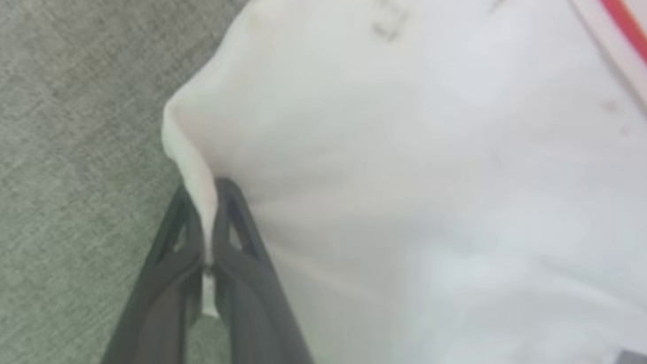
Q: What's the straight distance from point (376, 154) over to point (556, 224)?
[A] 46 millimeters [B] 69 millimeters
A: [A]
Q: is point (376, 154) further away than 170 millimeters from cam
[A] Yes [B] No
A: [B]
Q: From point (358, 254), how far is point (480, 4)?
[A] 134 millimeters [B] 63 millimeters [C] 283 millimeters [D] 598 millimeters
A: [B]
